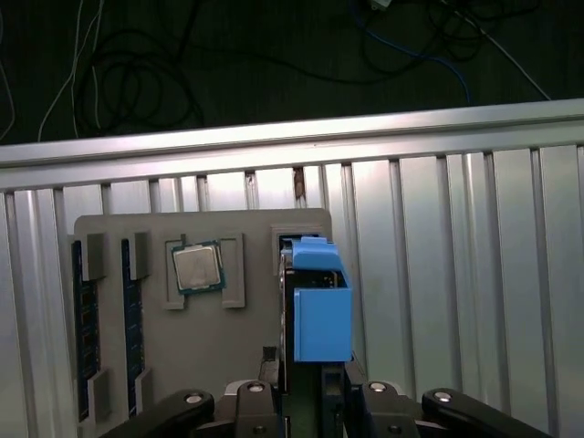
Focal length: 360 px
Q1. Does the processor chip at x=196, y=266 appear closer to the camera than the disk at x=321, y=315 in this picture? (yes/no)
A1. no

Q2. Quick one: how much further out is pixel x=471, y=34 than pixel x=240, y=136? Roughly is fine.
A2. 84 centimeters

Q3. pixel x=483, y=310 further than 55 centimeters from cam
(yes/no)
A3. no

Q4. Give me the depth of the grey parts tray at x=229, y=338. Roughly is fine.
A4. 29 centimeters

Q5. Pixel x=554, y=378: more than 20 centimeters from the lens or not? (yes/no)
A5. yes

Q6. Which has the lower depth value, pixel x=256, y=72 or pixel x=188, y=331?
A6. pixel x=188, y=331

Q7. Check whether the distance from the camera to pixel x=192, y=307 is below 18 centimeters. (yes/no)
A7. no

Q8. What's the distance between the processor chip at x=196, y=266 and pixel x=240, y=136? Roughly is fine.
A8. 11 centimeters

